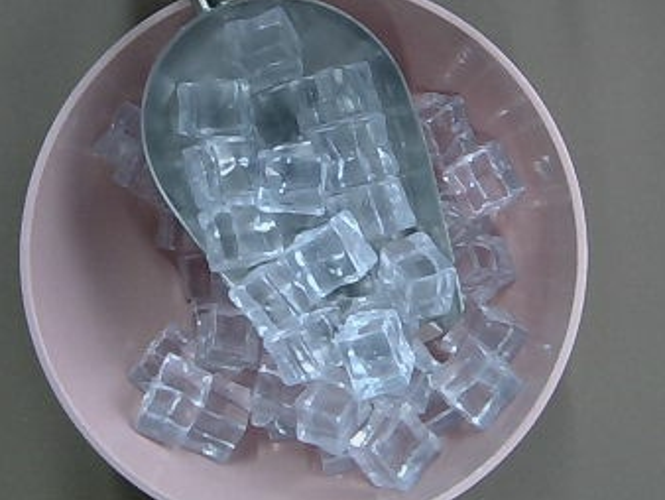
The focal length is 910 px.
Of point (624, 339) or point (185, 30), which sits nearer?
point (185, 30)

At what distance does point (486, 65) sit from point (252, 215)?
0.333 feet

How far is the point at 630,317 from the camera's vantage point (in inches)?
16.17

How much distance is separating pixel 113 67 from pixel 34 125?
113 mm

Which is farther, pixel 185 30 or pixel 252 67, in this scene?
pixel 252 67

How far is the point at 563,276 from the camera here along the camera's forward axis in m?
0.328

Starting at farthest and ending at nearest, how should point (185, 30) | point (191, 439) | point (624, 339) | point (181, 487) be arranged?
point (624, 339), point (191, 439), point (181, 487), point (185, 30)

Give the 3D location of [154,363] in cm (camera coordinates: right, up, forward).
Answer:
(-7.0, -4.4, 36.1)

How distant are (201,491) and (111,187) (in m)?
0.123

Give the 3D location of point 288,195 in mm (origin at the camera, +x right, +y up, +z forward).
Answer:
(-16, 20, 329)

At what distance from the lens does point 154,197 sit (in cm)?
37.8

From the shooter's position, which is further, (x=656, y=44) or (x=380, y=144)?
(x=656, y=44)

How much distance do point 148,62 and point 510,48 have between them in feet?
0.567

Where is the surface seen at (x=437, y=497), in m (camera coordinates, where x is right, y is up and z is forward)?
(0.036, -0.083, 0.316)

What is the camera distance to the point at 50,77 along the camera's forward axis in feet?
1.387

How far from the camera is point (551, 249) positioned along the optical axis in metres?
0.340

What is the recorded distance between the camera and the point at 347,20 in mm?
317

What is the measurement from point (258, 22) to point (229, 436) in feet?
0.509

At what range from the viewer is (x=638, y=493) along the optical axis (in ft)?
1.339

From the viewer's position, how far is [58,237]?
0.339 metres

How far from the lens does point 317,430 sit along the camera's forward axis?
0.340m

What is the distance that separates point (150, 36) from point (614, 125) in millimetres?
215

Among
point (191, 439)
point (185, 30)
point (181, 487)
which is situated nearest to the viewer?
point (185, 30)
